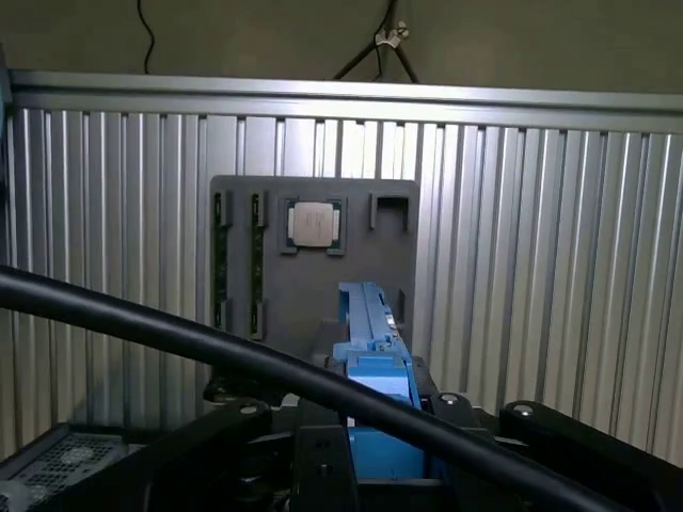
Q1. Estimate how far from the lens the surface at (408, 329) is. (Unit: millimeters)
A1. I'd say 426 millimeters.

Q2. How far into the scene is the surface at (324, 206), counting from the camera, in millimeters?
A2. I'd say 403 millimeters.

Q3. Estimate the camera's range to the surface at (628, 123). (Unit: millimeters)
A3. The surface at (628, 123) sits about 413 millimeters away.

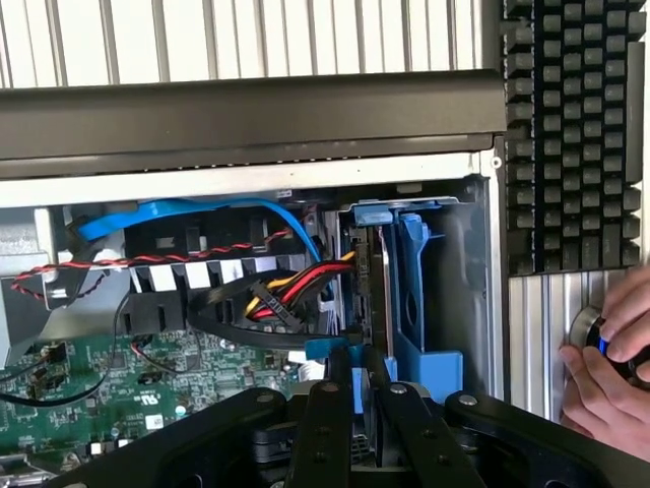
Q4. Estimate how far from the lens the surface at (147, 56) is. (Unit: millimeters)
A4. I'd say 322 millimeters.

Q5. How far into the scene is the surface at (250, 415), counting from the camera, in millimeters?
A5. I'd say 95 millimeters.

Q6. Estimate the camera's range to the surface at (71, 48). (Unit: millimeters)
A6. The surface at (71, 48) sits about 316 millimeters away.

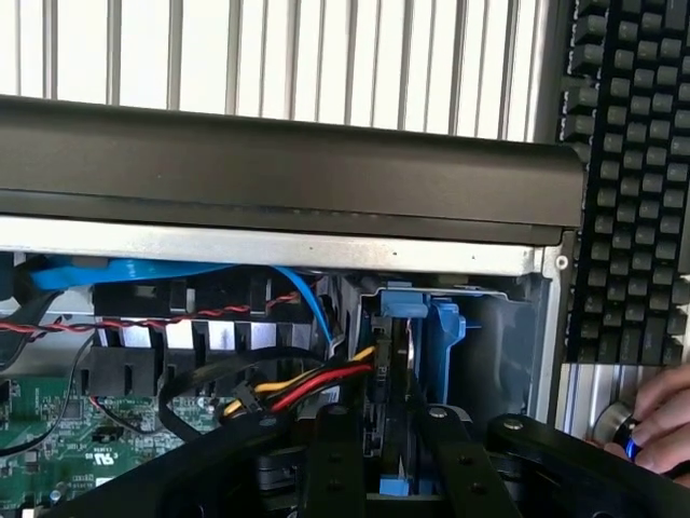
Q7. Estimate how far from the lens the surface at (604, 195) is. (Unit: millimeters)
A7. I'd say 299 millimeters.

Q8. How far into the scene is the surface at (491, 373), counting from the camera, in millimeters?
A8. I'd say 201 millimeters.

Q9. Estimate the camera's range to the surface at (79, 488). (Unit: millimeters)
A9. The surface at (79, 488) sits about 288 millimeters away.

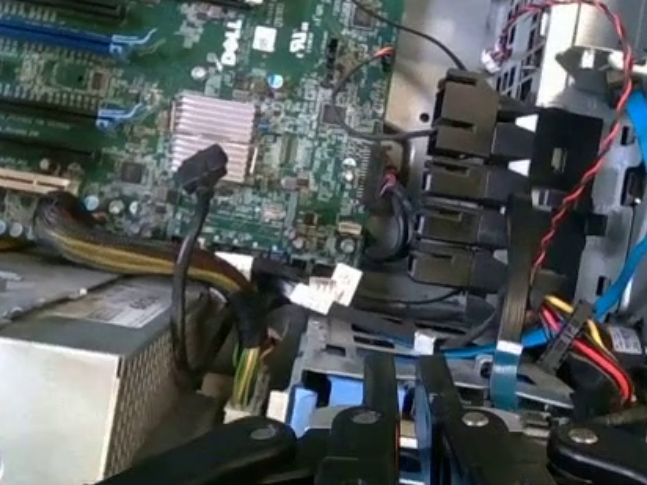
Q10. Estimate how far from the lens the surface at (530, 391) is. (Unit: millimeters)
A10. I'd say 239 millimeters.

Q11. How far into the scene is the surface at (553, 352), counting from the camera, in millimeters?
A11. I'd say 184 millimeters.

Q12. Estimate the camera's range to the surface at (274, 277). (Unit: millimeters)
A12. The surface at (274, 277) sits about 312 millimeters away.

